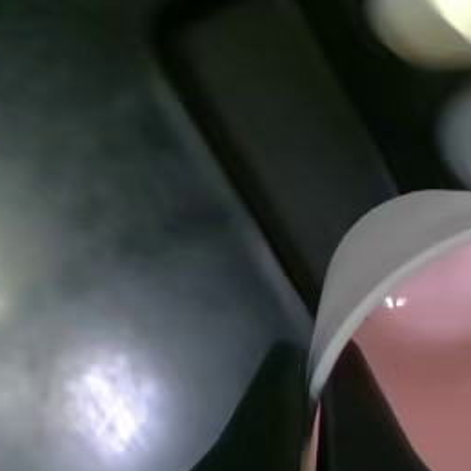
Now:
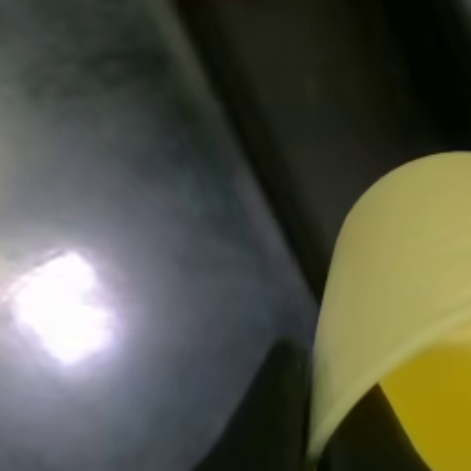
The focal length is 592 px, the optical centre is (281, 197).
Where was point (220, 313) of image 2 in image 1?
hidden
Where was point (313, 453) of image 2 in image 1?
on the gripper
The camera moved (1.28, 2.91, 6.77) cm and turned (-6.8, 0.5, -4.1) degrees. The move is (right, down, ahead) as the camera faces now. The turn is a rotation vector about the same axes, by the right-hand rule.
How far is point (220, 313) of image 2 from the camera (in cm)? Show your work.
In image 1: hidden, so can't triangulate
Estimated depth ≈ 24.2 cm
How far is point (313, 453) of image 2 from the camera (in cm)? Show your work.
In image 1: it moves with the camera, so can't triangulate
Estimated depth ≈ 7.0 cm
